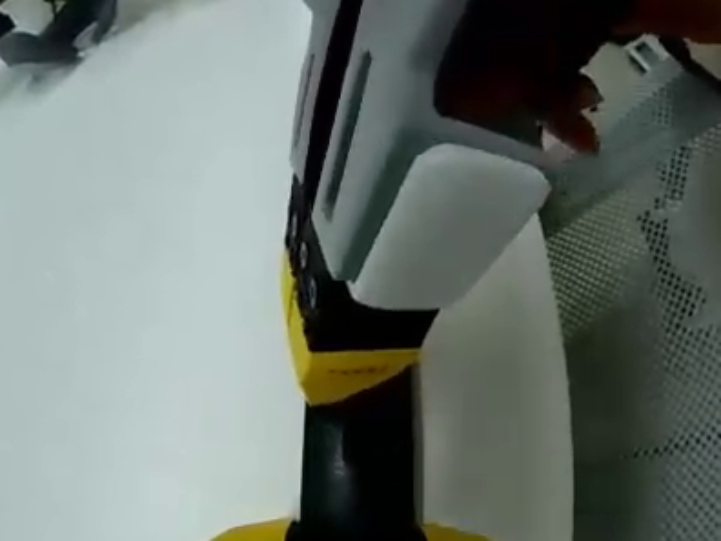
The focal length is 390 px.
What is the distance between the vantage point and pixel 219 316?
153 millimetres

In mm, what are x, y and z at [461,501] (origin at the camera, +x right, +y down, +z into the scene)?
(38, 83, 118)

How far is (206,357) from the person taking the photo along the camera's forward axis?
0.467 feet

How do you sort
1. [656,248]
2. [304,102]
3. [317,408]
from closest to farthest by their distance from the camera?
1. [304,102]
2. [317,408]
3. [656,248]

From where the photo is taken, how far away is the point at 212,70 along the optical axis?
26.7 cm

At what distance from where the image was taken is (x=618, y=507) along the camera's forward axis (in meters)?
0.144

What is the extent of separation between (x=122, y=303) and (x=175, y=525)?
0.328 ft

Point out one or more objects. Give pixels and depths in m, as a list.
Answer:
- black remote control (350, 501): 0.098 m
- white table (31, 412): 0.119 m

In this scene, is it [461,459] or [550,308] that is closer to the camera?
[461,459]

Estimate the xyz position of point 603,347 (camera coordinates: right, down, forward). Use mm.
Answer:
(140, 39, 187)

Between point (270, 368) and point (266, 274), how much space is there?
0.043 m

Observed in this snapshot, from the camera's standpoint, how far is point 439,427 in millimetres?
133

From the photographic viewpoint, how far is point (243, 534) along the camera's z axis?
7.5cm

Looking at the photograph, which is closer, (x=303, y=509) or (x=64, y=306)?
(x=303, y=509)

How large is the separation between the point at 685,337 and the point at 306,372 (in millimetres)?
179

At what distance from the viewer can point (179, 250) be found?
16.9 centimetres

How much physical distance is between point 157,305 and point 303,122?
0.111m

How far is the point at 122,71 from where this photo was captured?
0.910 feet
